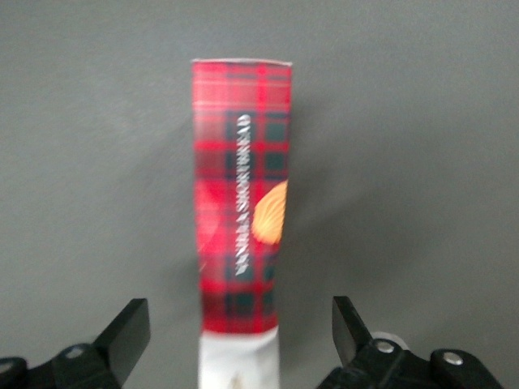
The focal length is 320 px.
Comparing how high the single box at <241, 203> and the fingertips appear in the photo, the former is higher.
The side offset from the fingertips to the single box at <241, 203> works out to 0.3 cm right.
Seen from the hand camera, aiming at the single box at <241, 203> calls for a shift up.
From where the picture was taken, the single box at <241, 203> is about 13.3 cm away.
